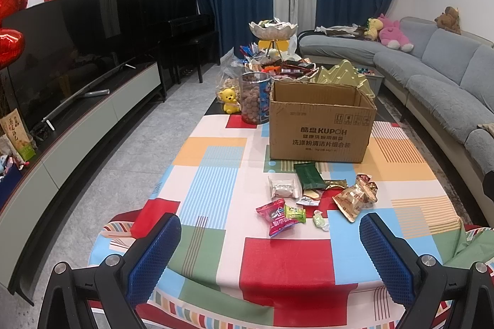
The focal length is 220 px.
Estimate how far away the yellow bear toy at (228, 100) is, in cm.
74.8
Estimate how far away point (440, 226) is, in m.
0.350
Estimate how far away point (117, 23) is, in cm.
127.3
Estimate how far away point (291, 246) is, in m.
0.354
